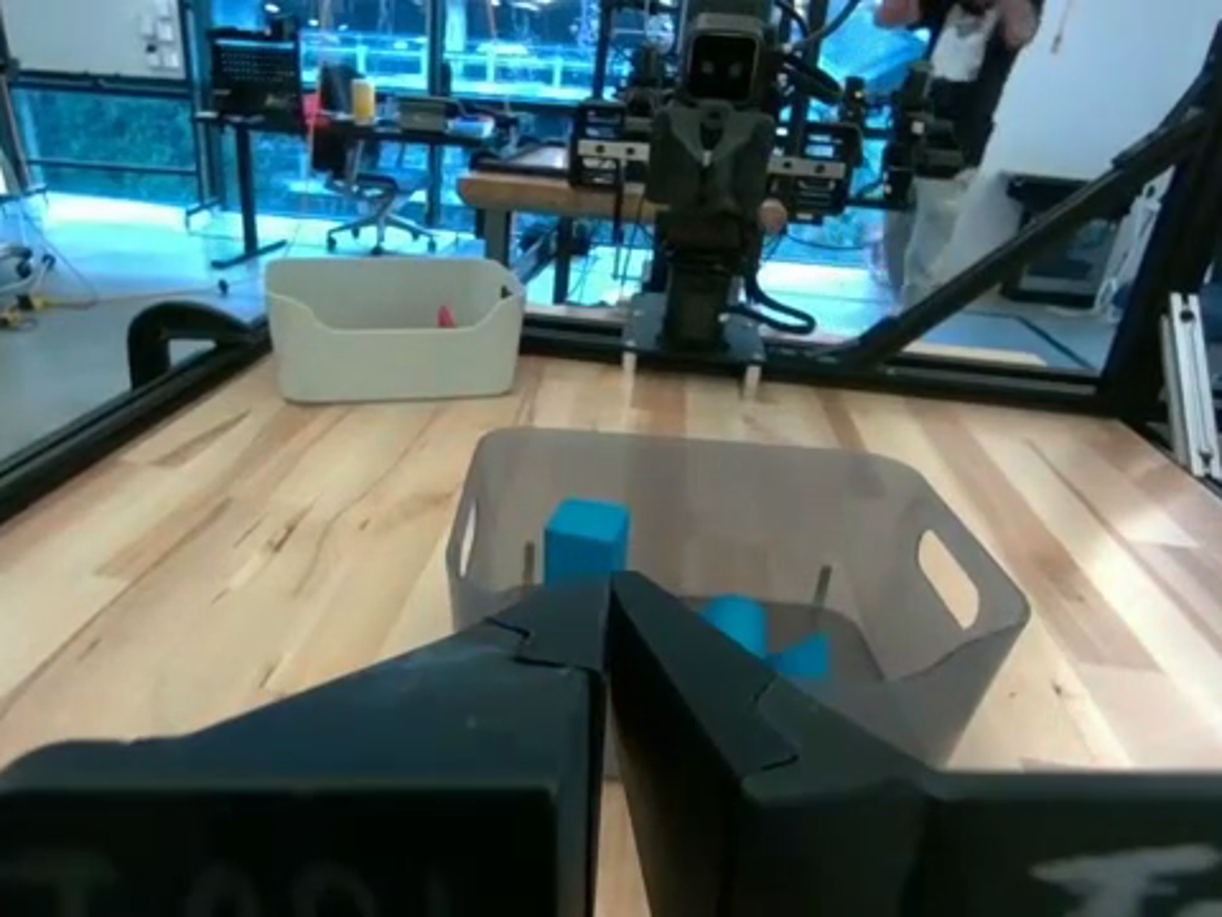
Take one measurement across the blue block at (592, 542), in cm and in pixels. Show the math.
True size ≈ 3.3 cm
Edges: (546, 542), (627, 542)
Apparent size = 627 − 546 = 81 px
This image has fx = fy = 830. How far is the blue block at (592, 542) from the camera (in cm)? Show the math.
Depth = focal length × true size ÷ apparent size = 830 × 3.3 ÷ 81 = 33.8 cm
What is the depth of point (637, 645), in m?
0.084
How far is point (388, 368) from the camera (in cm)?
61.7
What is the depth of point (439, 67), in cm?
388.2
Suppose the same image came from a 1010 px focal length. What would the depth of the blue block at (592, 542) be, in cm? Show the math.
Depth = focal length × true size ÷ apparent size = 1010 × 3.3 ÷ 81 = 41.1 cm
